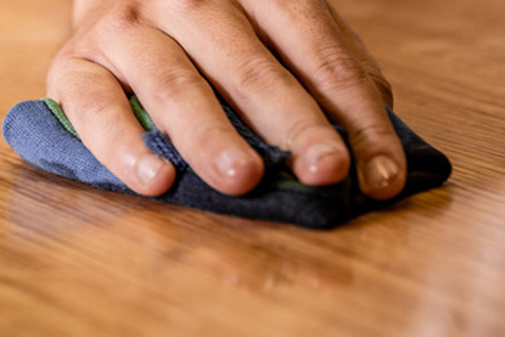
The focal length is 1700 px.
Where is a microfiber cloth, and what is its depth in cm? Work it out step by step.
Pixel: (191, 191)
Endpoints: (6, 139), (441, 182)
Size in pixels = sqrt((441 - 6)**2 + (182 - 139)**2) = 437 px
Real size ~ 15.5 cm
Depth = focal length * real size / size in pixels = 1700 * 15.5 / 437 = 60.3 cm
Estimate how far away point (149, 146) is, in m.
0.60
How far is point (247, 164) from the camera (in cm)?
57.8
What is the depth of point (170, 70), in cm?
61.8
